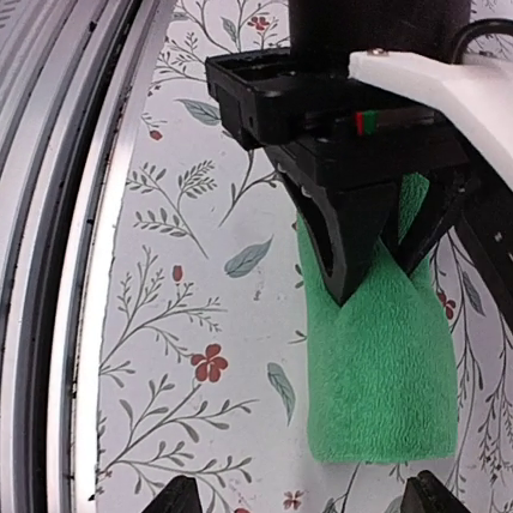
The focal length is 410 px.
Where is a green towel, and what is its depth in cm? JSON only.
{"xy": [381, 352], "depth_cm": 14.8}
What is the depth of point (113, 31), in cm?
24.0
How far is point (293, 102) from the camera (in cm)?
8.7
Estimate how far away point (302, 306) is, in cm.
21.0
